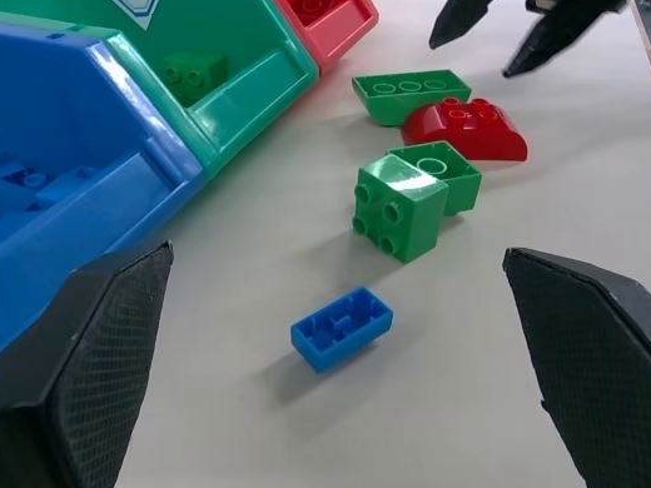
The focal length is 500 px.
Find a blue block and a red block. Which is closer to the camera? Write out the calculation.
Blue block: at (327, 337), depth ≈ 16.4 cm
Red block: at (477, 128), depth ≈ 25.3 cm
Compare the depths: 16.4 < 25.3
Closer: blue block
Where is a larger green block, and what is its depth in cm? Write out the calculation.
Pixel: (399, 199)
Opposite edges: (356, 186), (439, 230)
Size in pixels = √((439 - 356)² + (230 - 186)²) = 94 px
Physical size ≈ 3.9 cm
Distance = focal length × physical size / size in pixels = 500 × 3.9 / 94 = 20.7 cm
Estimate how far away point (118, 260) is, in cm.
8.3
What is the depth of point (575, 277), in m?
0.08
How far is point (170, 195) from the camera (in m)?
0.18
